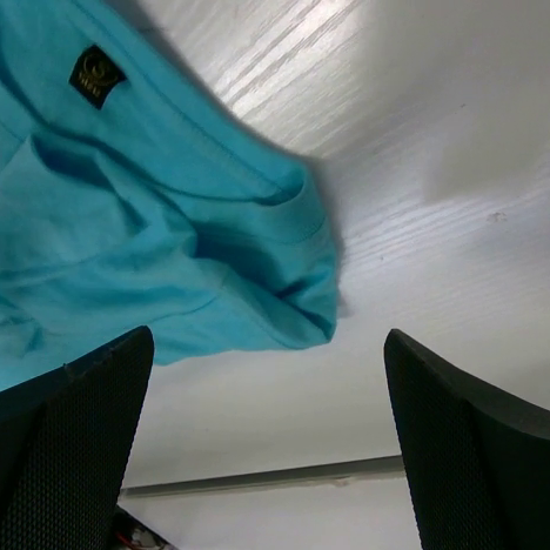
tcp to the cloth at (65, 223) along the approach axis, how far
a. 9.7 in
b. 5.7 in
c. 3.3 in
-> c
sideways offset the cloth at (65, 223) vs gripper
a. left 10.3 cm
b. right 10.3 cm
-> a
